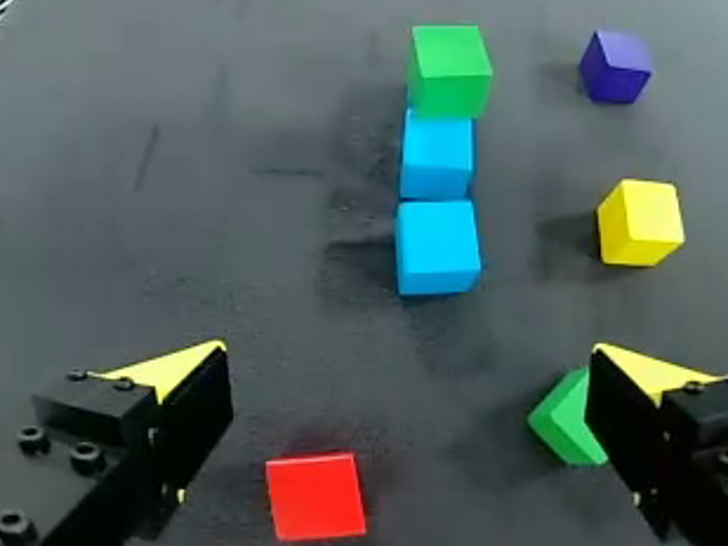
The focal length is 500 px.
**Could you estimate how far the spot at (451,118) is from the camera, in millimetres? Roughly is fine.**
roughly 212 mm

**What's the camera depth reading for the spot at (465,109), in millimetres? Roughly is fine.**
roughly 206 mm

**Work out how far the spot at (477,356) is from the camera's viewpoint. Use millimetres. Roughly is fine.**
roughly 207 mm

